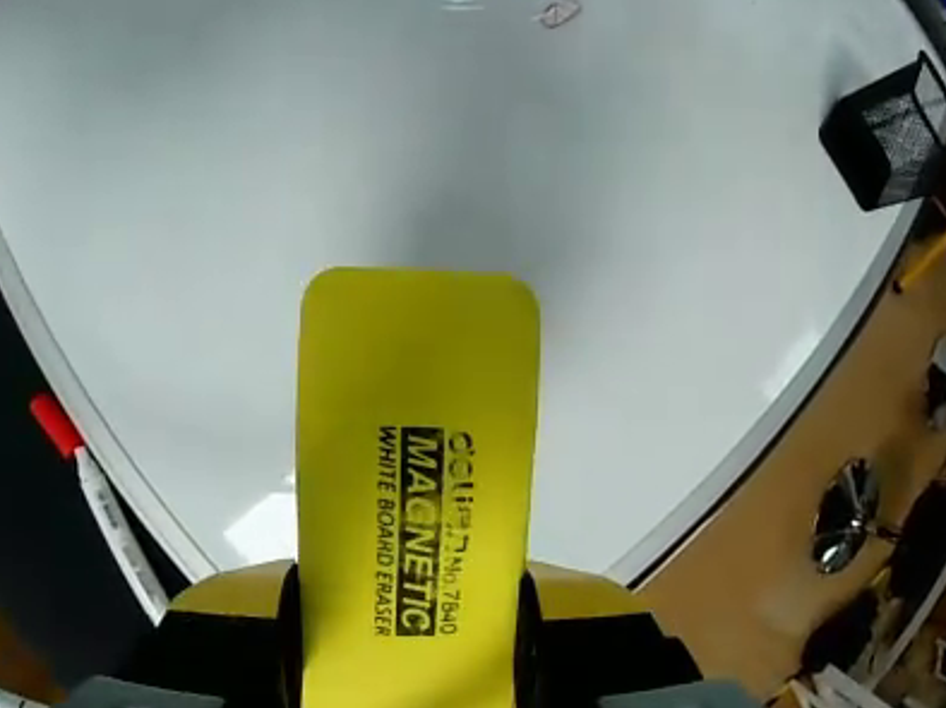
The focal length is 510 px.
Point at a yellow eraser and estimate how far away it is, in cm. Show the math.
Pixel: (421, 361)
Edge pixels: (298, 506), (527, 506)
Size in the image = 527 - 298 = 229 px
Physical size ≈ 4.1 cm
Depth = focal length * physical size / size in the image = 510 * 4.1 / 229 = 9.1 cm
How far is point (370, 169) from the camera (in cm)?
23.2
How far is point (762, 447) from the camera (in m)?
0.245
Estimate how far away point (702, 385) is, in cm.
24.1
